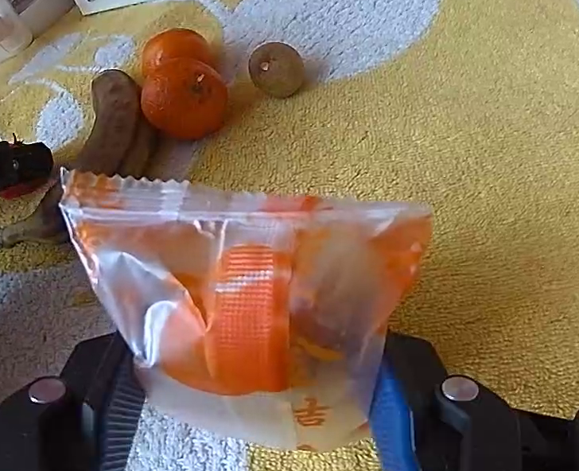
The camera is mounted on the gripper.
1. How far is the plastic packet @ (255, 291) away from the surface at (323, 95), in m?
0.153 m
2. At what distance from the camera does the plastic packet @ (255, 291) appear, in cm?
8.5 cm
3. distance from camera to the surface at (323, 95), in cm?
21.7 cm
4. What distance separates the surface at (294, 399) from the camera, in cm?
9.5 cm
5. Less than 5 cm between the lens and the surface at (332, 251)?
no
